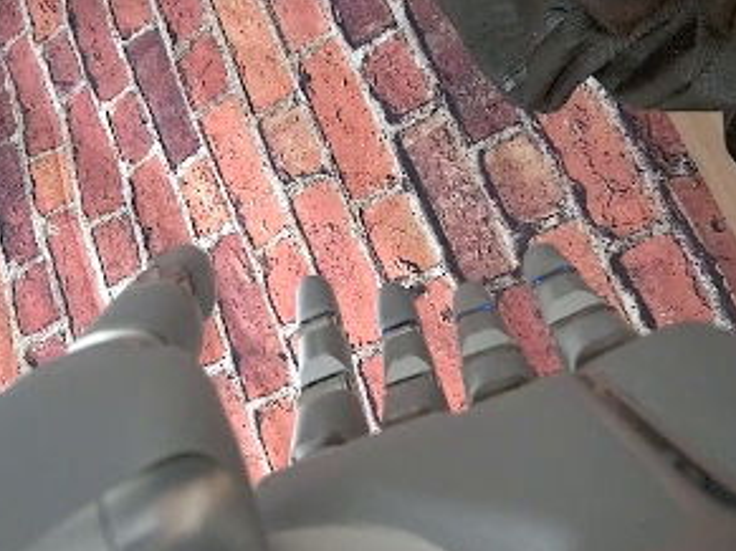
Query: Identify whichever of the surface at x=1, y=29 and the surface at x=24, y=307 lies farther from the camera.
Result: The surface at x=1, y=29.
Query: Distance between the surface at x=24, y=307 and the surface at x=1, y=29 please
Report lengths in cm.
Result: 42.5 cm.
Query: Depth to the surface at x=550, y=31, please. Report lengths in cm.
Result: 28.4 cm.
